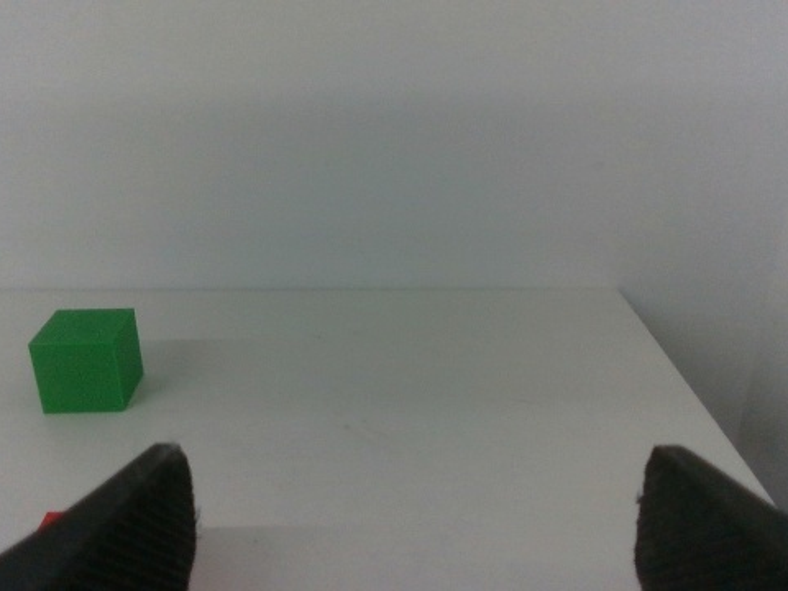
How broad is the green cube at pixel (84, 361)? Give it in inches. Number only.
2.7
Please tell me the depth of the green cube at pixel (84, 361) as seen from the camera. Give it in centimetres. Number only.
46.4
